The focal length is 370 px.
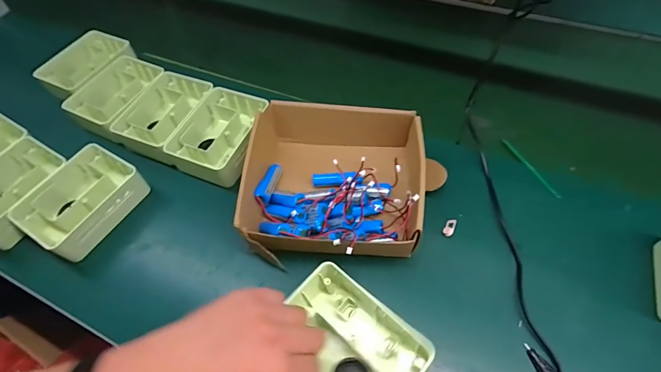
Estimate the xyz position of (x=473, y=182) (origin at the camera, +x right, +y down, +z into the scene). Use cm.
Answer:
(19.9, -0.5, 51.0)

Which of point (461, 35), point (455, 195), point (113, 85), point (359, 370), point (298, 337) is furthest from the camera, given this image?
point (461, 35)

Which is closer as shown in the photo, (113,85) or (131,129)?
(131,129)

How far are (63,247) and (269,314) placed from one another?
1.068 feet

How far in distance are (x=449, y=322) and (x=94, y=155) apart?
54.0cm

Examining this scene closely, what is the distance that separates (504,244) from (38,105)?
3.869 feet

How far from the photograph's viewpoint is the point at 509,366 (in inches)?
15.59

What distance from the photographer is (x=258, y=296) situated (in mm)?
310

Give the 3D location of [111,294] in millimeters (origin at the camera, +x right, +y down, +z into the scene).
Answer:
(-307, 152, 515)

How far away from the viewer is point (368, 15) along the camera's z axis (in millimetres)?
1125

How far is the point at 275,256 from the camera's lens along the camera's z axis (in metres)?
0.449

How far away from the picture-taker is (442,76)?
1198 millimetres

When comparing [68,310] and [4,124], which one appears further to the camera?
[4,124]

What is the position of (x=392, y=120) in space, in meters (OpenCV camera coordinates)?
(0.085, -0.089, 0.502)

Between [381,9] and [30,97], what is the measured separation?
100.6 cm

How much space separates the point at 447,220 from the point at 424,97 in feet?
2.868

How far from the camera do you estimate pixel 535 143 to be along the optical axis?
566 mm

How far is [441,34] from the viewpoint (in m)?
1.111

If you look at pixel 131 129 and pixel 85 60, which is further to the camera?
pixel 85 60

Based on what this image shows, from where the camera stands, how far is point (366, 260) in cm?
45.5

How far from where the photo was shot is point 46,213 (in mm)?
511

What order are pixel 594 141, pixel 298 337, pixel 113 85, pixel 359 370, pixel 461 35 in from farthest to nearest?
pixel 461 35
pixel 113 85
pixel 594 141
pixel 359 370
pixel 298 337

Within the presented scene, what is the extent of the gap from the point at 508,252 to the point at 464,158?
5.89 inches
